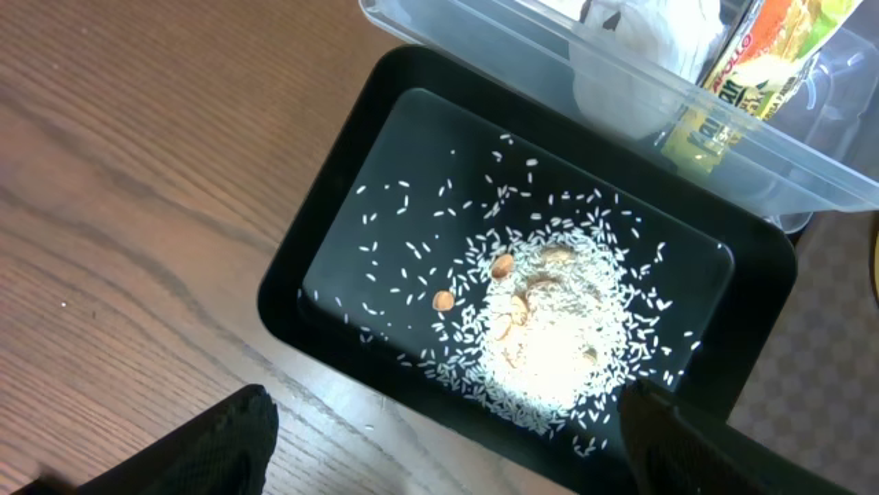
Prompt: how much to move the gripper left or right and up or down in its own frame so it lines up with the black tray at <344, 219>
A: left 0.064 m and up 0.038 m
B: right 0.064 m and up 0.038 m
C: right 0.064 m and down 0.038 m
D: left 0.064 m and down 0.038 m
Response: D

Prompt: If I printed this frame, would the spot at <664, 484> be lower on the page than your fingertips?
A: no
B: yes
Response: B

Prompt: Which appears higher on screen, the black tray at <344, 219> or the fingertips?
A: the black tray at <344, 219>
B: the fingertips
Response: A

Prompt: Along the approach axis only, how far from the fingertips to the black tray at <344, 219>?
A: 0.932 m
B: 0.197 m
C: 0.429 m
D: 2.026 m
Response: B

